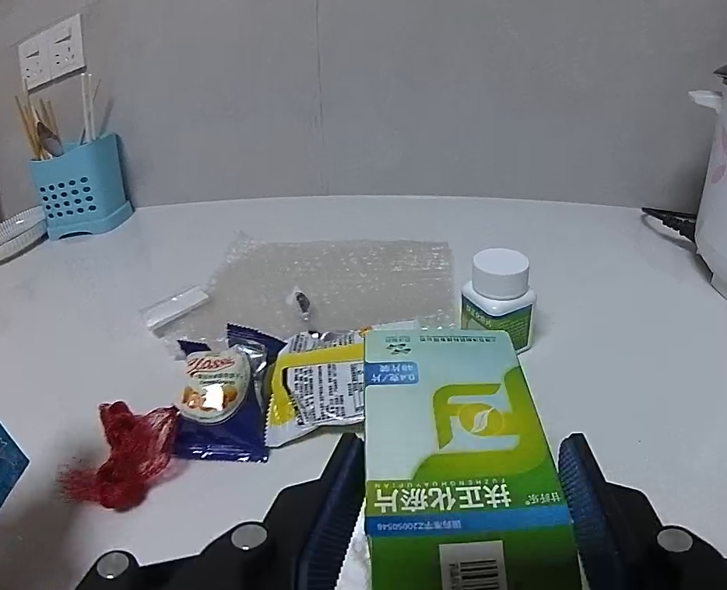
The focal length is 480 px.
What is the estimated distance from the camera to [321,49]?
51.2 cm

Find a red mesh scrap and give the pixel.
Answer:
[124,453]

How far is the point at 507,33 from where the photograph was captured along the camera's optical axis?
455mm

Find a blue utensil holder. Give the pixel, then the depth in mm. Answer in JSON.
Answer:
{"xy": [82, 183], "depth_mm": 590}

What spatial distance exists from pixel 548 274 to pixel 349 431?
0.776 feet

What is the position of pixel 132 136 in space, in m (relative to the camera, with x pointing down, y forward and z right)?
(-0.231, 0.621, -0.348)

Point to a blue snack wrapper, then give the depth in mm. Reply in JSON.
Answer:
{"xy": [223, 403], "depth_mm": 261}

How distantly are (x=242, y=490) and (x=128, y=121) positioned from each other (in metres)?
0.584

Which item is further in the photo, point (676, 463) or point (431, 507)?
point (676, 463)

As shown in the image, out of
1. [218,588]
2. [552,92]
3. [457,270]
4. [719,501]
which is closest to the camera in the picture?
[218,588]

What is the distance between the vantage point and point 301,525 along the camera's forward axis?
8.4 centimetres

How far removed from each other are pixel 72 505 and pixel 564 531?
28.3cm

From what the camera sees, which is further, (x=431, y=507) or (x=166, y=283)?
(x=166, y=283)

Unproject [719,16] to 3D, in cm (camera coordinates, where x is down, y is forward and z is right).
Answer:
(-33.7, 36.5, 37.8)

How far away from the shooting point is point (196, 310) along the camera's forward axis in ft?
1.311

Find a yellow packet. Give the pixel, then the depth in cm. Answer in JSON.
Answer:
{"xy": [317, 392], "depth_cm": 27.0}

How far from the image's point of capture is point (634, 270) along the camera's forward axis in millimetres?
397

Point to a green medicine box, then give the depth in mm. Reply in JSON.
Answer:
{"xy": [470, 521], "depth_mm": 95}

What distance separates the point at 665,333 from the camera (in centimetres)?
31.5

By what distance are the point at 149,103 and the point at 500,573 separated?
0.689 metres

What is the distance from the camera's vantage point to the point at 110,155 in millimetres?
607

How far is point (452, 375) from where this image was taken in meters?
0.132

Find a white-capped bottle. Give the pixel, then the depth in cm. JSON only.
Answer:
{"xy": [500, 301], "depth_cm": 28.9}
